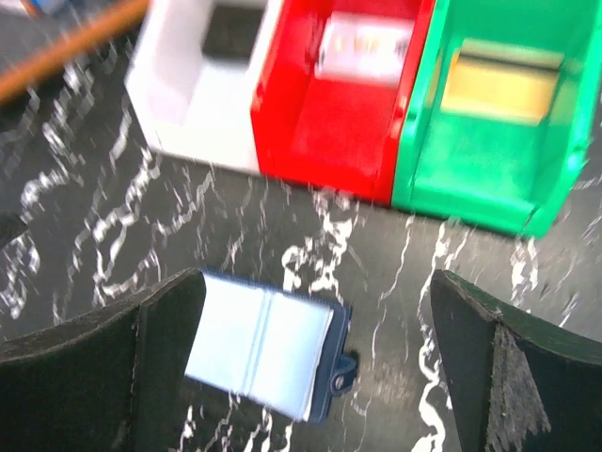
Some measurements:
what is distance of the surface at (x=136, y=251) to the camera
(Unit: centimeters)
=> 43.4 centimeters
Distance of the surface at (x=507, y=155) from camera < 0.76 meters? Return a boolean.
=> True
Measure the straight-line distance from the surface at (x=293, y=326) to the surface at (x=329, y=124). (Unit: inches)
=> 7.4 inches
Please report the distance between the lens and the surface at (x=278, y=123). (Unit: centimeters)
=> 36.1 centimeters
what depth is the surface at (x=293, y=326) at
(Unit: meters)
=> 0.363 meters
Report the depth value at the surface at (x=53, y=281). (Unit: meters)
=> 0.461 meters
